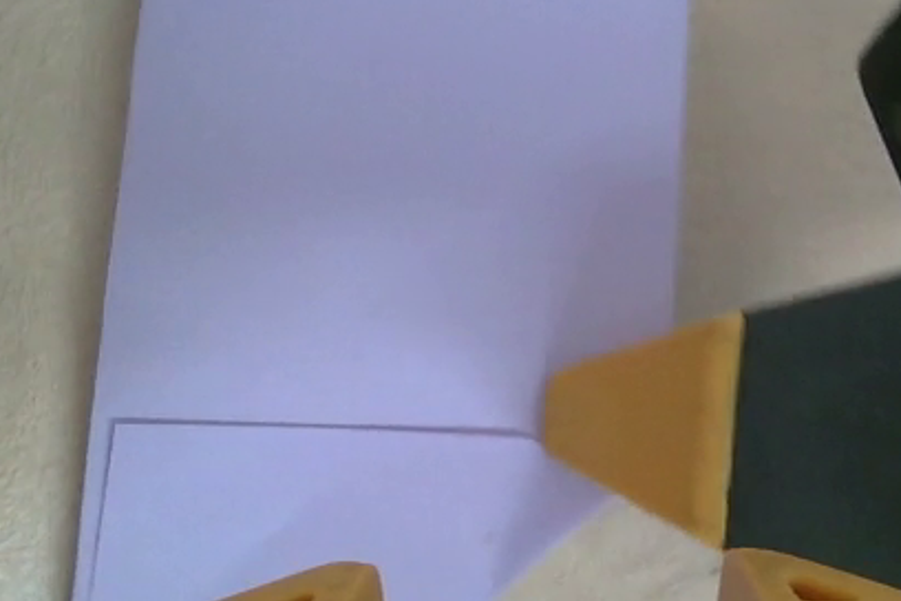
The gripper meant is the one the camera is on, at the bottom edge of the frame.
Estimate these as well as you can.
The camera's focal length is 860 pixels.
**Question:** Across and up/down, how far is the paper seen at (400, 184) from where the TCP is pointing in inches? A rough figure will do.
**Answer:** 1 inch left, then 1 inch up.

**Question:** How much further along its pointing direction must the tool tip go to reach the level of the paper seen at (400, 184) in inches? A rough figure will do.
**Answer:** 3 inches.

